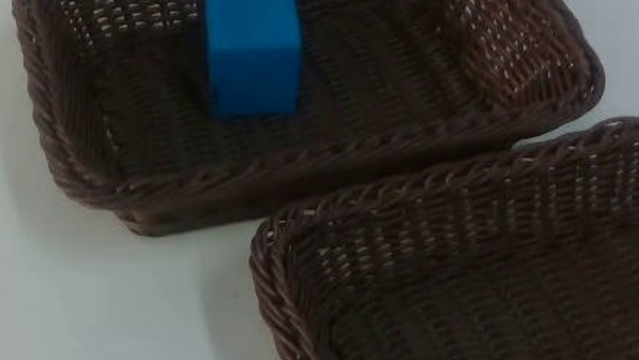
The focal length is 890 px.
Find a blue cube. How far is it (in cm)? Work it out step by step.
Pixel: (252, 49)
Endpoints: (208, 52), (300, 48)
Apparent size = √((300 − 208)² + (52 − 48)²) = 92 px
Real size ≈ 4.9 cm
Depth = focal length × real size ÷ apparent size = 890 × 4.9 ÷ 92 = 47.4 cm
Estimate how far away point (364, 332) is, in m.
0.45
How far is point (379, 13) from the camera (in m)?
0.57
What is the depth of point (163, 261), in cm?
49.0
